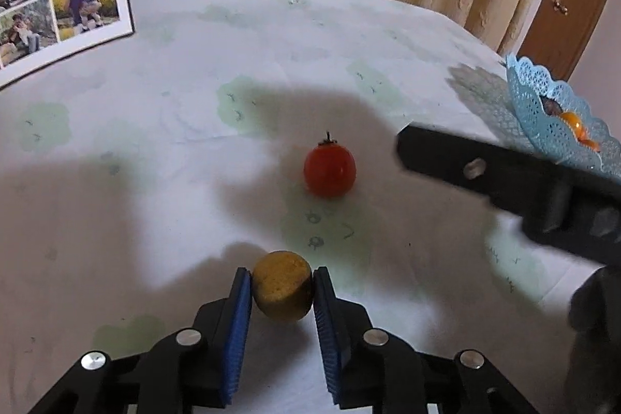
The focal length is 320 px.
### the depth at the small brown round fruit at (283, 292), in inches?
4.5 inches

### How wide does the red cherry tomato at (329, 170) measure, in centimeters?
2.9 centimeters

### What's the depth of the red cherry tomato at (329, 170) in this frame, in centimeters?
16.2 centimeters

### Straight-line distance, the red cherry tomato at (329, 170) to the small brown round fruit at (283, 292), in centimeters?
7.2 centimeters

